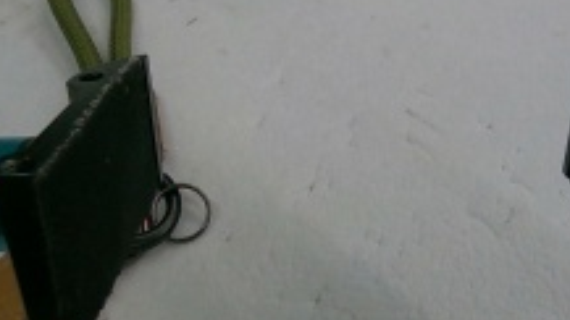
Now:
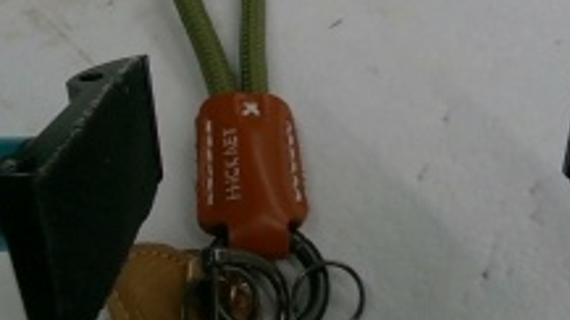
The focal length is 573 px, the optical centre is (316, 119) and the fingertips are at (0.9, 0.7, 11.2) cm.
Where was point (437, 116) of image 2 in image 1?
[275, 81]
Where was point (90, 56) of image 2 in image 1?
out of view
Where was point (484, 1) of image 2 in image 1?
out of view
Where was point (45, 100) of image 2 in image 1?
out of view
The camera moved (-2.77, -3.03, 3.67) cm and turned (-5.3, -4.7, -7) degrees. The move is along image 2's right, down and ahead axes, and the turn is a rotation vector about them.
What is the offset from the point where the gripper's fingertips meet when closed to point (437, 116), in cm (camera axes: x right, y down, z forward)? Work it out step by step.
Match in image 1: (275, 81)
Lens distortion: small
Corrected for the turn = (275, 81) rotated by (5.3, 4.7, 7) degrees = (330, 26)
Shift in x = 330 - 437 = -107 px
Pixels from centre = 330 - 316 = 14 px
Depth = (focal length · move right - pixels from centre · move ahead) / shift = (573 · (-2.77) - 14 · 3.67) / (-107) = (-1587.21 - 51.38) / (-107) = -1638.59 / (-107) = 15.3 cm
Right of the camera = (x - centre x) · depth / focal length = (437 - 316) · 15.3 / 573 = 3.2 cm
Down from the camera = (y - centre y) · depth / focal length = (116 - 119) · 15.3 / 573 = -0.1 cm
From the fingertips = (right, down, depth) - fingertips = (3.2, -0.1, 15.3) - (0.9, 0.7, 11.2) = (2.3, -0.8, 4.1) cm
Between the fingers? no
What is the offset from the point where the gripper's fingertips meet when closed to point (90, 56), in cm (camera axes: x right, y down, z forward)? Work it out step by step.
Match in image 1: out of view, so can't triangulate
Depth ≈ 15.3 cm
Right of the camera = (x - centre x) · depth / focal length = (90 - 316) · 15.3 / 573 = -6.0 cm
Down from the camera = (y - centre y) · depth / focal length = (56 - 119) · 15.3 / 573 = -1.7 cm
From the fingertips = (right, down, depth) - fingertips = (-6.0, -1.7, 15.3) - (0.9, 0.7, 11.2) = (-6.9, -2.4, 4.1) cm
Between the fingers? no
